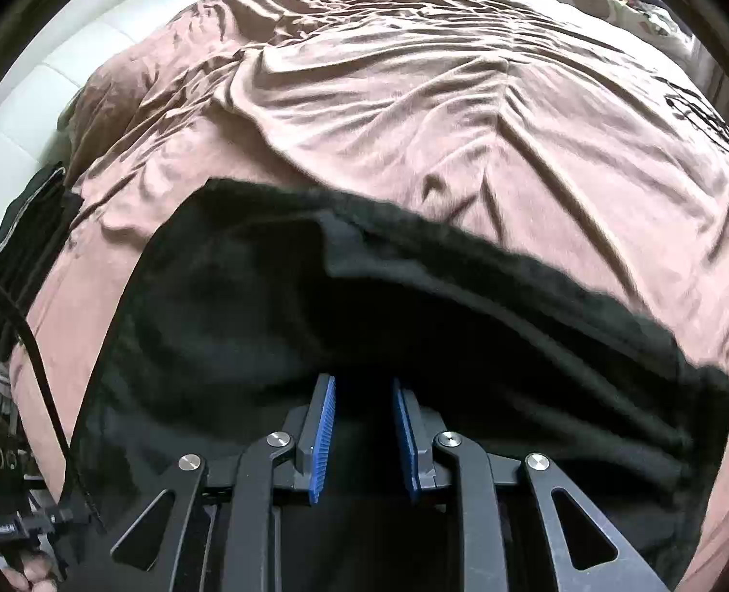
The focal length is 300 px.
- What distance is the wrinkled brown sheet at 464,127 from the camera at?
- About 18.9 cm.
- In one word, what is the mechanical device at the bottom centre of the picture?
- Gripper
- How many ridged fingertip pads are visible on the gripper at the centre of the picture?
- There are two ridged fingertip pads visible.
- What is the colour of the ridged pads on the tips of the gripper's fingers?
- Blue
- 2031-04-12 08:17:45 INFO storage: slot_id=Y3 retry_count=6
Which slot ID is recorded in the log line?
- The recorded slot ID is Y3.
